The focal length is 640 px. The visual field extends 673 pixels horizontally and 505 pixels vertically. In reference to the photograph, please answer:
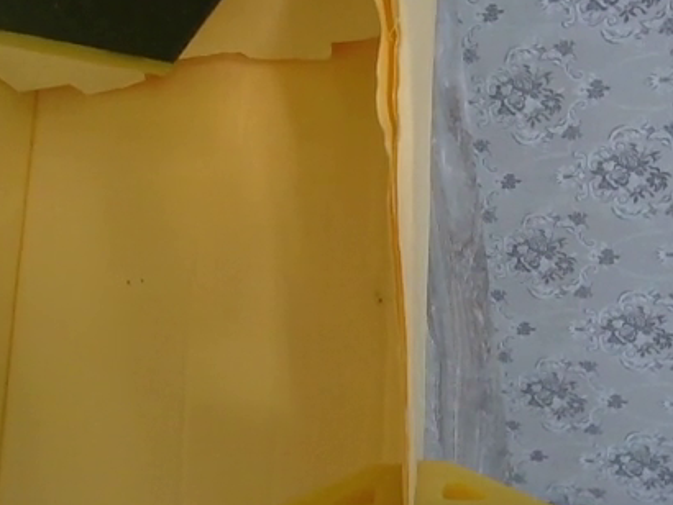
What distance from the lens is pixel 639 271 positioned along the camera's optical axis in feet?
1.398

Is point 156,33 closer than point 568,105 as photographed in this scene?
Yes

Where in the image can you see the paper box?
(201,317)

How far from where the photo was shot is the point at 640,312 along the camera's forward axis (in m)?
0.435

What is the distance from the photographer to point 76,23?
0.287 feet

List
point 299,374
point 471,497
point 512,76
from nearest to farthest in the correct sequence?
point 471,497 < point 299,374 < point 512,76

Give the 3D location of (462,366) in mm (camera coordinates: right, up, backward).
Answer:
(80, -73, -404)

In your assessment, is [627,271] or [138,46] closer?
[138,46]

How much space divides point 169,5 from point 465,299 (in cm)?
35.1

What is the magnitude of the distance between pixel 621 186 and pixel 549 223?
0.056 metres

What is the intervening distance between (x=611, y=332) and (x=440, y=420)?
0.164m

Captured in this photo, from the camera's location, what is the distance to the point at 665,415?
1.479 ft

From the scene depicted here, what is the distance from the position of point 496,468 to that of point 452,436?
0.101m

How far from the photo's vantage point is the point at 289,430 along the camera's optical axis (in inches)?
5.14

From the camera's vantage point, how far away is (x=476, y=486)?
0.081 metres

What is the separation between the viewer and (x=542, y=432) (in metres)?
0.504

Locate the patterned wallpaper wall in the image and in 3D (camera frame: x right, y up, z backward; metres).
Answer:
(660, 268), at (0.222, -0.011, -0.419)

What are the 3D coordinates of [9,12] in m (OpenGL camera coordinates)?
(-0.042, 0.031, -0.086)

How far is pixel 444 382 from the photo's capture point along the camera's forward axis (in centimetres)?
37.8
